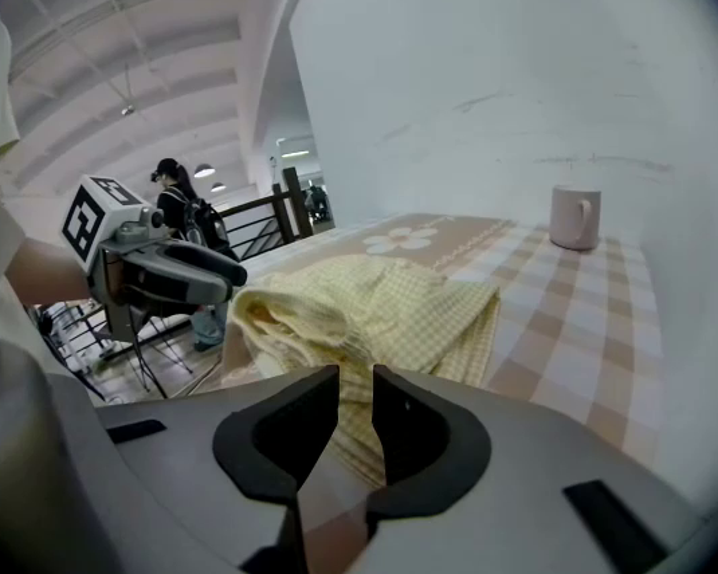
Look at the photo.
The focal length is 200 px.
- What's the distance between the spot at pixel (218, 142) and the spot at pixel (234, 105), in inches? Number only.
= 58.3
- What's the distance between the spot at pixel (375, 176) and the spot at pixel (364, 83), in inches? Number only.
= 14.5
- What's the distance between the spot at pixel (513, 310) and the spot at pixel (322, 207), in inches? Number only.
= 230.3
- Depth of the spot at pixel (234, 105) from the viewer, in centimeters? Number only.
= 319.7
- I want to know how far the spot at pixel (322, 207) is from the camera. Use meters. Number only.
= 5.426
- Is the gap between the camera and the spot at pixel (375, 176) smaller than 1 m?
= Yes
